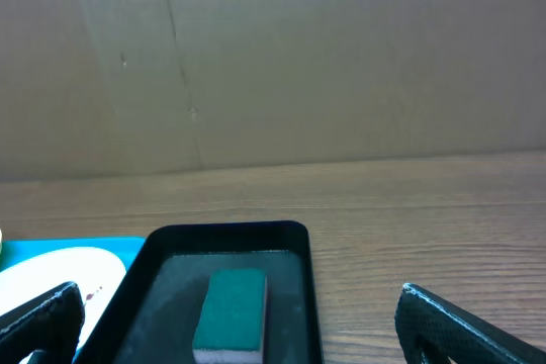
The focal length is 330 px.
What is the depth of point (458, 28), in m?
0.483
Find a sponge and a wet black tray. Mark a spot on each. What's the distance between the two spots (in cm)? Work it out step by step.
Sponge: at (228, 339), depth ~ 26.1 cm
Wet black tray: at (143, 334), depth ~ 31.2 cm
Offset across the image ~ 8.5 cm
Depth offset = 31.2 - 26.1 = 5.1 cm
Distance = sqrt(offset across the image**2 + depth offset**2) = sqrt(8.5**2 + 5.1**2) = 9.9 cm
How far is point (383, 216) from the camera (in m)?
0.438
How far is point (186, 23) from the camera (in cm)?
52.2
